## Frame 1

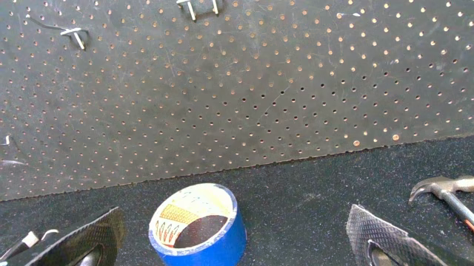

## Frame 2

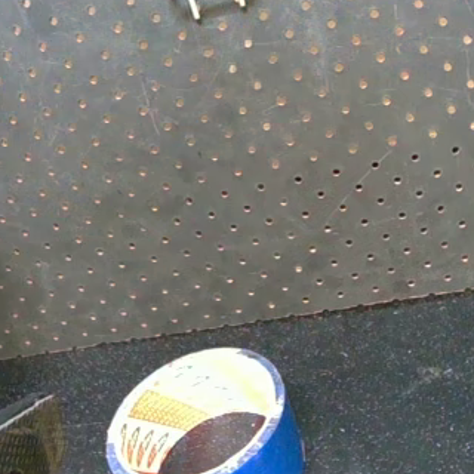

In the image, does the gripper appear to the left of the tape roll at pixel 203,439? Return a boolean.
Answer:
False
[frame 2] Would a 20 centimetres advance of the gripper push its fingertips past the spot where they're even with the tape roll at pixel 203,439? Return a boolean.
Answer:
True
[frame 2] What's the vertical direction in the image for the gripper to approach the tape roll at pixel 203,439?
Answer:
Down.
